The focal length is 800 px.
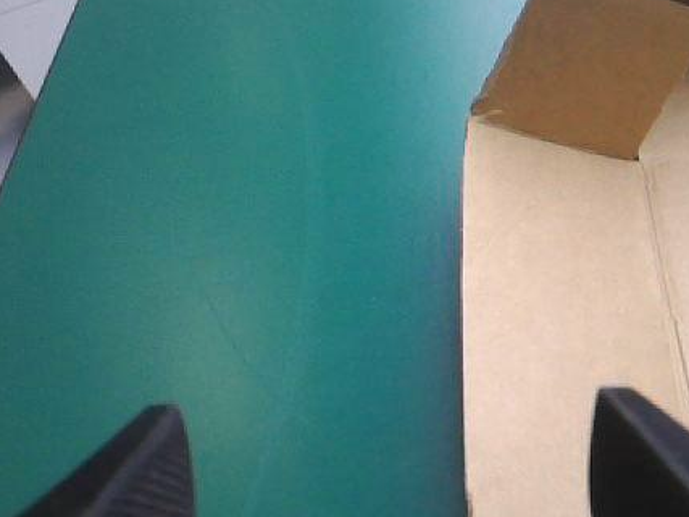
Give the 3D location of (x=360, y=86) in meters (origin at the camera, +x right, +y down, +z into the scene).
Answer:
(0.010, -0.108, 0.499)

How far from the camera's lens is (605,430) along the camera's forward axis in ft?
0.358

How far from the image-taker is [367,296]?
0.403 m

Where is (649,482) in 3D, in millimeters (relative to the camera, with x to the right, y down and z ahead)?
(36, 27, 95)

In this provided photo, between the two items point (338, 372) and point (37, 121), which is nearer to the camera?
point (338, 372)

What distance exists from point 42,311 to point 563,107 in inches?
11.53

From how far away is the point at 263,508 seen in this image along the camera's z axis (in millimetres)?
349

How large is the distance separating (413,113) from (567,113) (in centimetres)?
11.2

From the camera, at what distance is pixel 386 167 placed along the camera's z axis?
1.491 feet

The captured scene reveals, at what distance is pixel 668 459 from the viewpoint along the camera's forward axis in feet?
0.303

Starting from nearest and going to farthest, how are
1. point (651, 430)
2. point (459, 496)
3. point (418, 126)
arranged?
point (651, 430), point (459, 496), point (418, 126)

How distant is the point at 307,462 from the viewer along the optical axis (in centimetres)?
35.7

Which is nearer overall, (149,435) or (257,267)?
(149,435)

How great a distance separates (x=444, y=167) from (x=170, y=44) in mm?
234

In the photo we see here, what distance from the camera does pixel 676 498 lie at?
87 mm

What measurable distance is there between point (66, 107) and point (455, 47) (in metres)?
0.260

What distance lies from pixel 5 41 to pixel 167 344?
1.444 meters

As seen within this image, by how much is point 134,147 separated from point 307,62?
0.123 meters

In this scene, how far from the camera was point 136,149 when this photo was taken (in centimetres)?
50.3

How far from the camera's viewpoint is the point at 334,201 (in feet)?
1.463

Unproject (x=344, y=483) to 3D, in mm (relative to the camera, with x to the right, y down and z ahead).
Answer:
(0, 98, 348)

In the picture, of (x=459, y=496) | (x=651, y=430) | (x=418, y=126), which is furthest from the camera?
(x=418, y=126)

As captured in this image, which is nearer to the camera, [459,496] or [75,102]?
[459,496]
